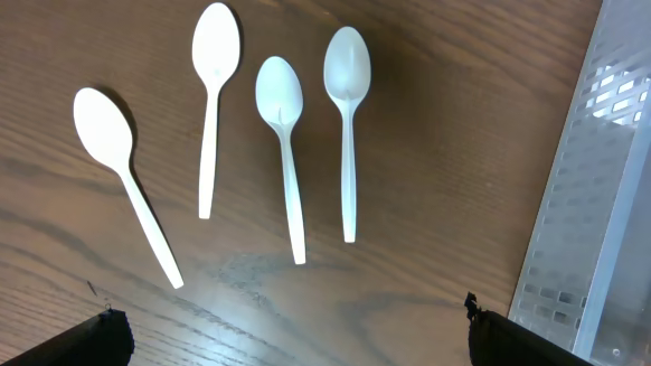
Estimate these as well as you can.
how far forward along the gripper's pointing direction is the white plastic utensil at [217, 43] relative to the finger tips 24.3 cm
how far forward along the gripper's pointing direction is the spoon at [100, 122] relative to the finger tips 20.7 cm
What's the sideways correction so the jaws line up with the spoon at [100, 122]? Left by 15.2 cm
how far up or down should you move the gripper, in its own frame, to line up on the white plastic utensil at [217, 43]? Up by 5.9 cm
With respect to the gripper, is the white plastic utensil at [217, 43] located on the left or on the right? Left
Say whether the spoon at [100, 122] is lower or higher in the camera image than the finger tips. Higher
